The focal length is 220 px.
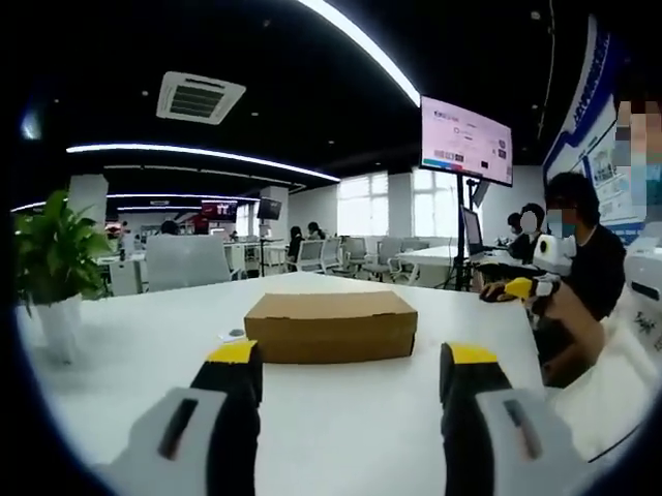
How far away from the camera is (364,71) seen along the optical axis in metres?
1.82

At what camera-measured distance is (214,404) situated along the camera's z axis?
0.04 metres

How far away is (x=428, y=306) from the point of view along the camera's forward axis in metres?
0.64

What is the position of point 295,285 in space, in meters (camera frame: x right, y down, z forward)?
(-0.229, 0.157, 0.938)

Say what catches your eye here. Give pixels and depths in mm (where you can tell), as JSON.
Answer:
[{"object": "white table", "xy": [133, 351]}, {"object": "potted green plant", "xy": [54, 258]}, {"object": "wall screen", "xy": [463, 140], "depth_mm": 830}, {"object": "brown cardboard shoe box", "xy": [331, 326], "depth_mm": 339}, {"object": "seated person", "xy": [580, 269]}]

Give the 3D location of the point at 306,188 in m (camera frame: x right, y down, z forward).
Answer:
(-1.180, -1.805, 6.138)

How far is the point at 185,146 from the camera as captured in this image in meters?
2.64

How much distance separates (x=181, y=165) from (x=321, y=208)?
389.8cm

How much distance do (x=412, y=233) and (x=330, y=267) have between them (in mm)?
2402

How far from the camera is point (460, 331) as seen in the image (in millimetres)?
442

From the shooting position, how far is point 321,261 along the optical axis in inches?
142.02

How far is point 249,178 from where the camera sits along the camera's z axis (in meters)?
5.25

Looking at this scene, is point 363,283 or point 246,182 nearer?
point 363,283

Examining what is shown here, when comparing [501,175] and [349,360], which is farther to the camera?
[501,175]

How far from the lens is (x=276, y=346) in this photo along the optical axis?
33.5 cm

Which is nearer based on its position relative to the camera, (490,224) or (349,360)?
(349,360)

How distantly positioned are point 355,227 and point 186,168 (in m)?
4.70

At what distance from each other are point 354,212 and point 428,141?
5.23 metres
